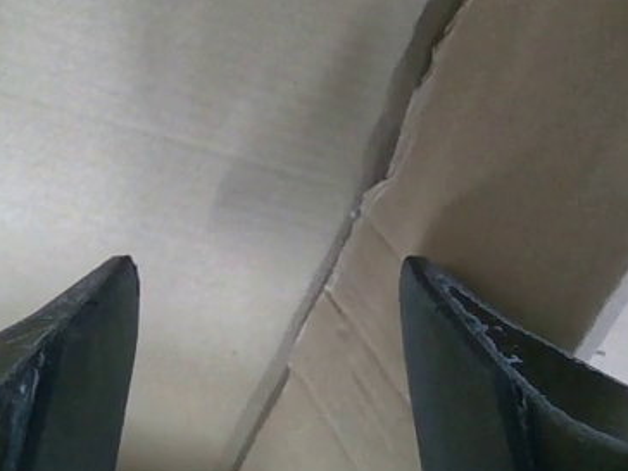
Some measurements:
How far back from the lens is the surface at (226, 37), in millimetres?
156 millimetres
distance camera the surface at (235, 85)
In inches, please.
6.4 inches
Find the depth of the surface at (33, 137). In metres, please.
0.167 metres
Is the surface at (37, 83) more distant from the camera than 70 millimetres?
yep
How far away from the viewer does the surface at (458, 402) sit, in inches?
4.1 inches
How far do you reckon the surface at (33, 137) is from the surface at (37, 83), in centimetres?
1.3 centimetres
